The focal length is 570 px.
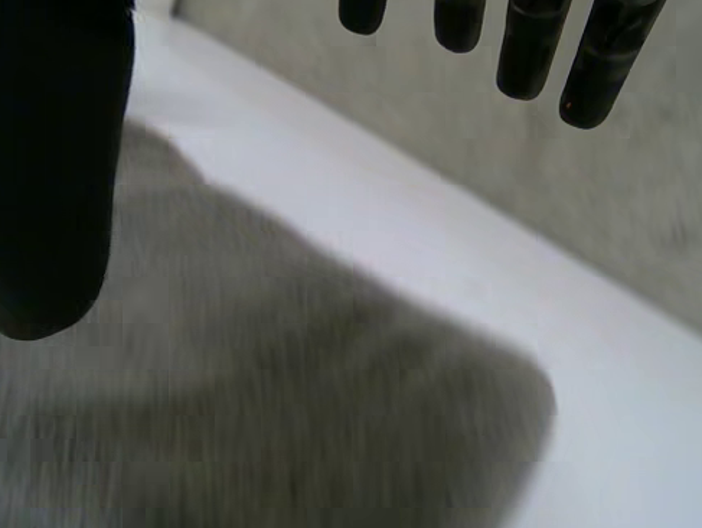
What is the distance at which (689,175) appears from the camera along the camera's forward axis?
1.769 feet

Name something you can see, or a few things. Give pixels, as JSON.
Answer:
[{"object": "towel", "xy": [254, 413]}]

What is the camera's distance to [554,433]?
0.999 feet

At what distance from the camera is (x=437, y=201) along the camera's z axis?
579mm

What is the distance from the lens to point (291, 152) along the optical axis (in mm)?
526

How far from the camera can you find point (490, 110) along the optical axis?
0.64 meters

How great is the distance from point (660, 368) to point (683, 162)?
0.731 feet

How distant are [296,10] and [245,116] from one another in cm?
26.9

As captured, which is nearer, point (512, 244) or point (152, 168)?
point (152, 168)

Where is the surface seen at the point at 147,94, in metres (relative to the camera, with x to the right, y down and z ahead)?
(-0.186, -0.155, 0.515)

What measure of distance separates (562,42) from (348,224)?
0.34m

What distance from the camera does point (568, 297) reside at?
1.581 ft

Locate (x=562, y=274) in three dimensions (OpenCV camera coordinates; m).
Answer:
(0.200, 0.010, 0.537)

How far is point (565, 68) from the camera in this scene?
584 mm

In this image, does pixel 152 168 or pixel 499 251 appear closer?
pixel 152 168

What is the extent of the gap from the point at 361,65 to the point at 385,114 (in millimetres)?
73

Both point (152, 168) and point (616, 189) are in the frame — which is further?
point (616, 189)

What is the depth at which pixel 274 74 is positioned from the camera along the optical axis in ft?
2.61
